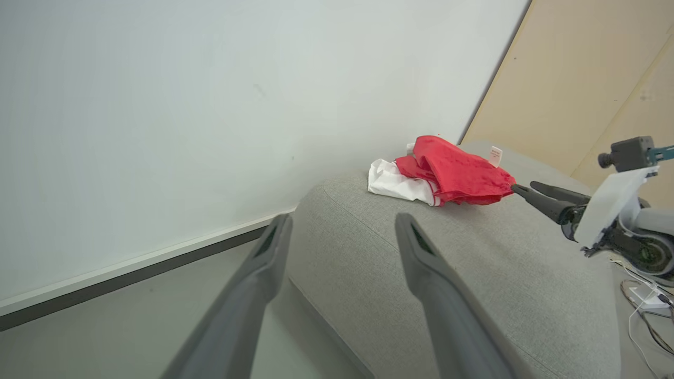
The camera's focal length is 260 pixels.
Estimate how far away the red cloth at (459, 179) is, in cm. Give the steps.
Physical size ≈ 18.5 cm
Opposite edges: (408, 155), (500, 199)
Size in pixels = √((500 - 408)² + (199 - 155)²) = 102 px
Depth = focal length × physical size / size in pixels = 260 × 18.5 / 102 = 47.2 cm
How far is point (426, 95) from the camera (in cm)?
105.6
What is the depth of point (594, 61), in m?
1.114
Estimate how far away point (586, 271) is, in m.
0.417
